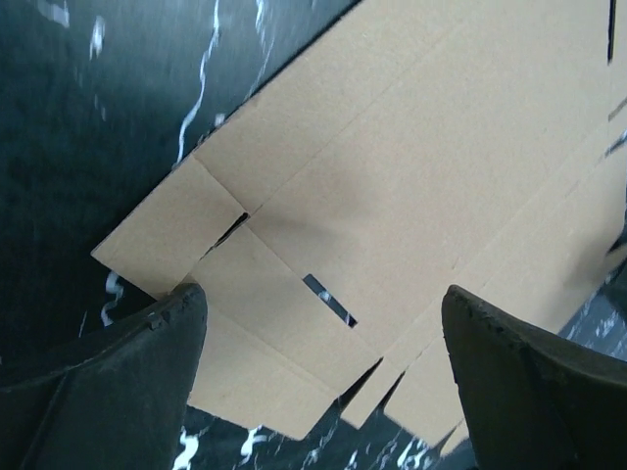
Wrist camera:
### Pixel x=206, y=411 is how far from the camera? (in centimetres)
The depth is 18.2 cm.

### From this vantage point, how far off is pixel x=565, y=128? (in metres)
It's about 0.228 m away.

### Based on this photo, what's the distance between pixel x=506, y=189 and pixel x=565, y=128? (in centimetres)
Estimated: 4.9 cm.

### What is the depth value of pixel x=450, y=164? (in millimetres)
The depth is 189 mm.

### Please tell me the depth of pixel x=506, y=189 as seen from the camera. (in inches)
Somewhere near 8.8 in.

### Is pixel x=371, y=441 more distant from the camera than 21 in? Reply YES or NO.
NO.

